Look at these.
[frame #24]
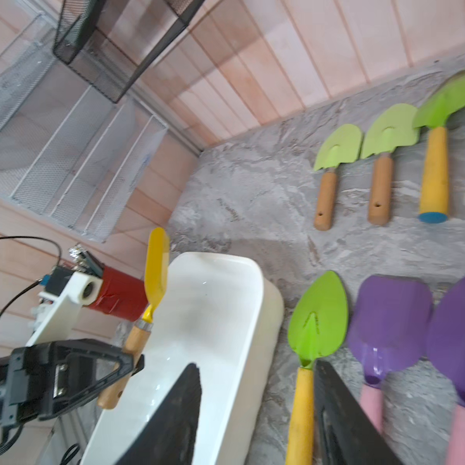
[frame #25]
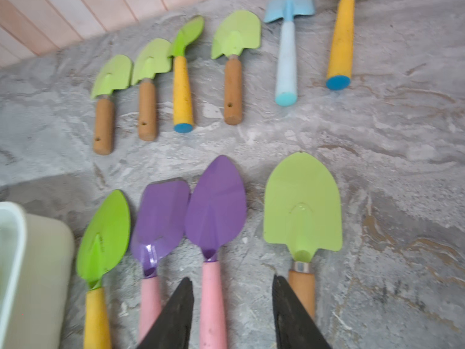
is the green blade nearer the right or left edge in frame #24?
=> right
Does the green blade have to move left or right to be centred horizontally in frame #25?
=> left
